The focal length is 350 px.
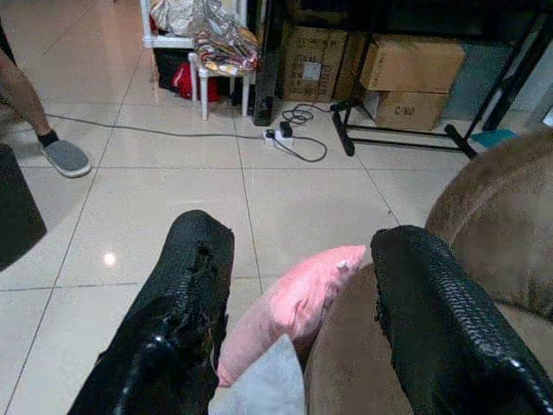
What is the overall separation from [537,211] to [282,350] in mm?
426

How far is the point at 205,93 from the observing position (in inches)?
63.97

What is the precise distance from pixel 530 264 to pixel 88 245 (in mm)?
1105

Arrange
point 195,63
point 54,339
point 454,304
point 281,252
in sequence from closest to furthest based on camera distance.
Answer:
point 454,304
point 54,339
point 281,252
point 195,63

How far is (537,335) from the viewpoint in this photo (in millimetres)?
555

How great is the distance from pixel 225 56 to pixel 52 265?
105.5cm

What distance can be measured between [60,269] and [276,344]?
78.4cm

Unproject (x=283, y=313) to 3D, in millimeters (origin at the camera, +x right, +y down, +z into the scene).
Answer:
(10, 179, 581)

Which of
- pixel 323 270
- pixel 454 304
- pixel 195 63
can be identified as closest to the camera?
pixel 454 304

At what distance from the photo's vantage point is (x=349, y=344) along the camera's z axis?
0.52 metres

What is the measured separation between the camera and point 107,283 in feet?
3.24

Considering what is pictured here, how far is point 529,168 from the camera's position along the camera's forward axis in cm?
52.2

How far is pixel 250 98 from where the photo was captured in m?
1.75

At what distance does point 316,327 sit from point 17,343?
2.435 ft

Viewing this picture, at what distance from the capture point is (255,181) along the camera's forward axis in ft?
4.59

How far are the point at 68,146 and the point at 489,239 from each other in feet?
4.61

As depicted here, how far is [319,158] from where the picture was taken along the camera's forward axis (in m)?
1.57

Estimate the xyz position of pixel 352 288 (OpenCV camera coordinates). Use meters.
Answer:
(0.130, 0.146, 0.616)

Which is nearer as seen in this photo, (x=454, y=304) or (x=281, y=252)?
(x=454, y=304)

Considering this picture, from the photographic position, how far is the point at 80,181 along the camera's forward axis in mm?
1283

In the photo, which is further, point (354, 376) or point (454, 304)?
point (354, 376)

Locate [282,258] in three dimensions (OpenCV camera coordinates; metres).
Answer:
(0.016, 0.172, 1.120)

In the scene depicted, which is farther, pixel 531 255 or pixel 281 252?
pixel 281 252
